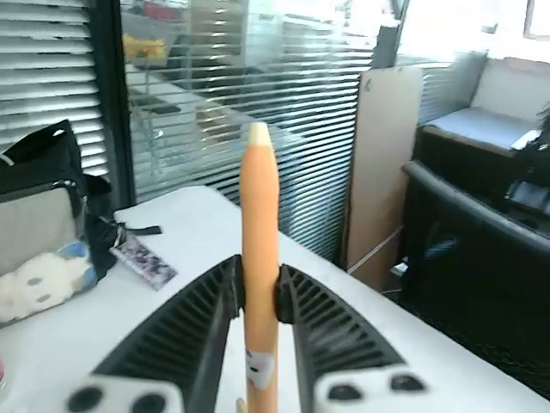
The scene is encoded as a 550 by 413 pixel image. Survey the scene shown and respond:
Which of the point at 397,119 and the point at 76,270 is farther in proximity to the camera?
the point at 397,119

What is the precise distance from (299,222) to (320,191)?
0.434 ft

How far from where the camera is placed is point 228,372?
481 millimetres

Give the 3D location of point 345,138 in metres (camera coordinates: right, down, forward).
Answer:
(0.214, -0.237, 1.333)

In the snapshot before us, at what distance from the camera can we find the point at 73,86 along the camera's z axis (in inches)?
26.30

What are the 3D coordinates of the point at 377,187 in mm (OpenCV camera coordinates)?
(334, -70, 1379)

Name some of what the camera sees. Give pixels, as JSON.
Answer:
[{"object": "pen", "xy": [259, 259]}]

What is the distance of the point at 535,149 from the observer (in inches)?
42.88

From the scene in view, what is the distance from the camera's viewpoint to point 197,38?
80.4cm

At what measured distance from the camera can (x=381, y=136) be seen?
1282mm

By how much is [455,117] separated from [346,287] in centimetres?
136.0

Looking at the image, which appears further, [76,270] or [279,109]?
[279,109]

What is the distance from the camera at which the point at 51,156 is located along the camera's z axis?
49.7cm

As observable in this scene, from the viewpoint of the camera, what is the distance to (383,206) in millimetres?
1469

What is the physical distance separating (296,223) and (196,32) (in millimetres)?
704

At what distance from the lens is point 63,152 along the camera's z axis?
1.678ft

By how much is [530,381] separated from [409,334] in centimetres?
25.8

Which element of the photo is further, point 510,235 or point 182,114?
point 182,114
